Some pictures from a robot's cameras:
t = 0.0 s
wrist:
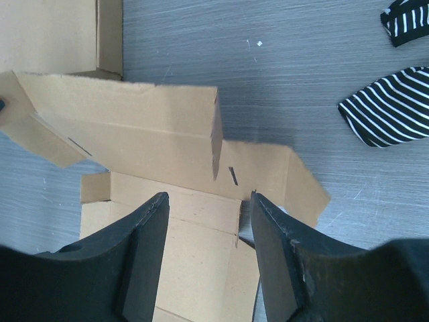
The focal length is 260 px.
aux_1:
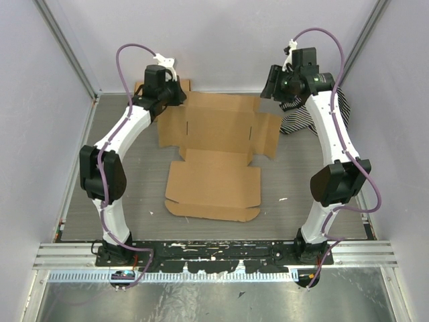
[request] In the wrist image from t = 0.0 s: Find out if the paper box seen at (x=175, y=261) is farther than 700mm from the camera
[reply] No
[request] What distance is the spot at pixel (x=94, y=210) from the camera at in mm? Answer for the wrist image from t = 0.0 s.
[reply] 508mm
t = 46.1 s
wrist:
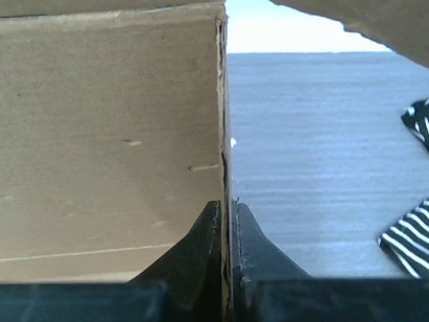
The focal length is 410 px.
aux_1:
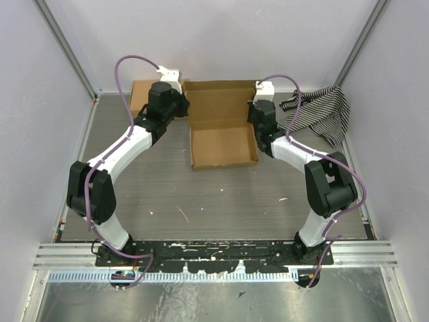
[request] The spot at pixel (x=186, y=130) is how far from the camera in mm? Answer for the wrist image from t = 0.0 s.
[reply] 268mm
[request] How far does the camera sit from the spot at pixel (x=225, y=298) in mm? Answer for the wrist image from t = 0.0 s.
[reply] 444mm
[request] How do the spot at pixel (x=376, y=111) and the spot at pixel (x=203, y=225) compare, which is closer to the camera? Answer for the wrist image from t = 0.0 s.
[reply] The spot at pixel (x=376, y=111)
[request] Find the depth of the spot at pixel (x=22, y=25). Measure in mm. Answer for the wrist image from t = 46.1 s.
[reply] 109mm
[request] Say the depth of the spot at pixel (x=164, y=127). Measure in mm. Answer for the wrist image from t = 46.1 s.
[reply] 148mm
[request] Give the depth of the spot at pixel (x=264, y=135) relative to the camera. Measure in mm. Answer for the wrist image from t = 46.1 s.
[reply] 371mm
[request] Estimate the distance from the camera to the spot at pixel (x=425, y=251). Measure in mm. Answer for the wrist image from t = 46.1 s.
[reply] 299mm
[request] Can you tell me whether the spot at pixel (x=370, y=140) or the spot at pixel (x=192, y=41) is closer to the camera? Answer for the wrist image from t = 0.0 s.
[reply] The spot at pixel (x=370, y=140)
